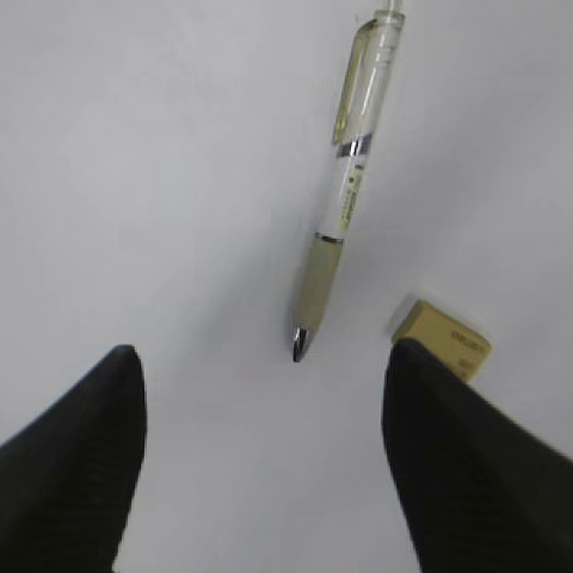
[request] If someone blew on the boxy yellow eraser from the side facing away from the middle of the photo, which way would it drift in the image, right or left?
[reply] left
[request] If this photo were cropped to just its right half, would most of the boxy yellow eraser survive the crop?
[reply] yes
